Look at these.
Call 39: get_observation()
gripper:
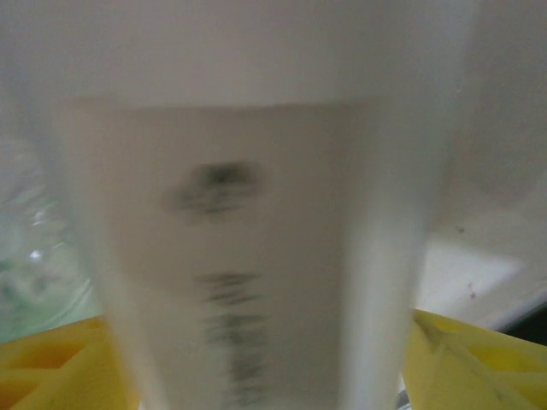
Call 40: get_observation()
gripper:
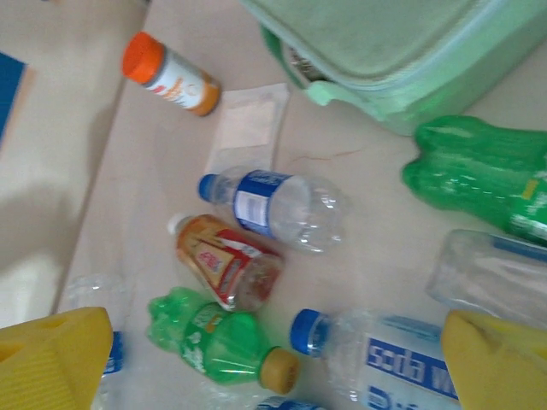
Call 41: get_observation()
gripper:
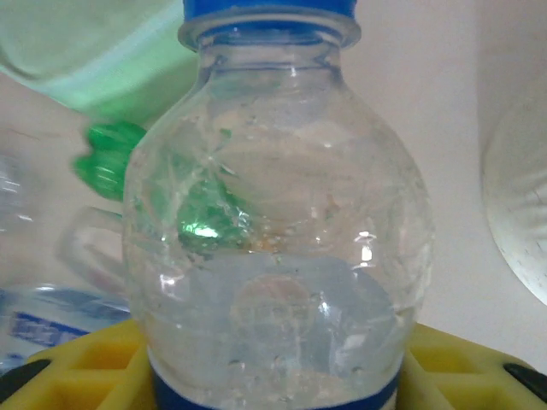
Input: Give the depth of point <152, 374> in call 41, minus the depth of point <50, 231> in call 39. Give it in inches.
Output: -2.3
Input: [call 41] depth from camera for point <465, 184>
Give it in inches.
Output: 10.2
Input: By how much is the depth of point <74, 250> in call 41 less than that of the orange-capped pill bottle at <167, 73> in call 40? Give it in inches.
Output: 2.9
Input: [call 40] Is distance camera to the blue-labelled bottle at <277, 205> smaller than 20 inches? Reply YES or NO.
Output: YES
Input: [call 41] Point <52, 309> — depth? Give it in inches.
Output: 8.9
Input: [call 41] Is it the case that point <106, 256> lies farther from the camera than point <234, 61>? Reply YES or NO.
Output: YES
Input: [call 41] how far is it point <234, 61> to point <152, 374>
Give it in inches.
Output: 2.8
